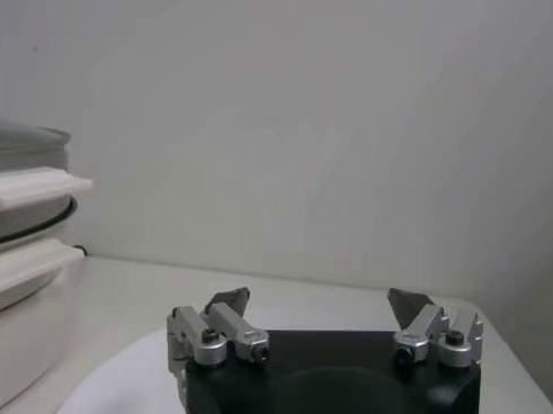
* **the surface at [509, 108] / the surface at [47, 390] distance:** 62.2 cm.
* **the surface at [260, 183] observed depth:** 57.0 cm.
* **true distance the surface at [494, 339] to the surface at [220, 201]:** 43.5 cm.
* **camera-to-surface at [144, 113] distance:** 58.1 cm.
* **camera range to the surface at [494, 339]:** 46.1 cm.
